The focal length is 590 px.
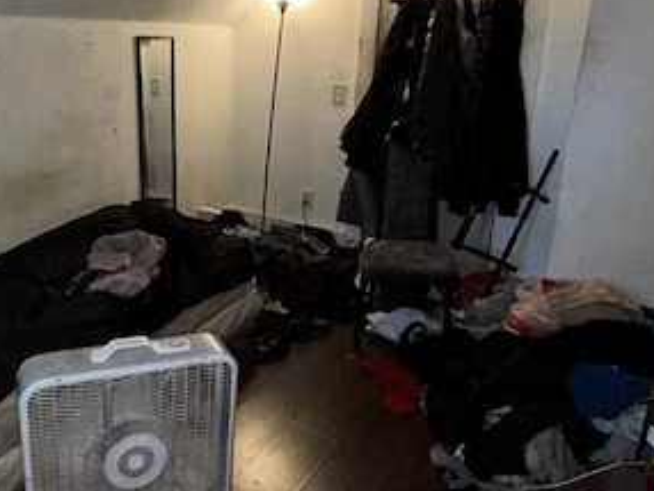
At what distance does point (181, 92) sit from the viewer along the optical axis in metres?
3.30

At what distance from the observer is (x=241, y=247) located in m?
2.46

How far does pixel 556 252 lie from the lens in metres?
2.57

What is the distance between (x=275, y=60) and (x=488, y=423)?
2.45 metres

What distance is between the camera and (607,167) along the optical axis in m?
2.42

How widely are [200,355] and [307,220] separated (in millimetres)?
2753

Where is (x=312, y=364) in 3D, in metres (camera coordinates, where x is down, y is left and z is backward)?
(0.49, 0.10, -2.59)

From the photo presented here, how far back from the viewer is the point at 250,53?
3.65 metres

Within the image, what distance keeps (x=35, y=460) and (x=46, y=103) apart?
6.28 feet

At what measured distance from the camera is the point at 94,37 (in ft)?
8.62

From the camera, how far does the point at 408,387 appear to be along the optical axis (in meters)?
2.45

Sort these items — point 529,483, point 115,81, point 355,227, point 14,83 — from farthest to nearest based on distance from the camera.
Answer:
1. point 355,227
2. point 115,81
3. point 14,83
4. point 529,483

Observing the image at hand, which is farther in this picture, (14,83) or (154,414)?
(14,83)

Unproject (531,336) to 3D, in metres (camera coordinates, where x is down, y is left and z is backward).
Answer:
(0.28, -0.60, -2.16)

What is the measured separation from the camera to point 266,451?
2.04m

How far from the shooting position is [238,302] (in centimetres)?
247

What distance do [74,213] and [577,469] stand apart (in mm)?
2200

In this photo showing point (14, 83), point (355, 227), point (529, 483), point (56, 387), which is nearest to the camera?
point (56, 387)

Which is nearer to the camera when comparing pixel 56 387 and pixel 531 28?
pixel 56 387

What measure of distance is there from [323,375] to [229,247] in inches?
25.2

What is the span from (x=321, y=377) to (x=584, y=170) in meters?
1.24

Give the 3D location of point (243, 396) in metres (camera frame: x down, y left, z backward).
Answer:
(0.57, 0.35, -2.31)

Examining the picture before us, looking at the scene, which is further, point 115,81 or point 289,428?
point 115,81
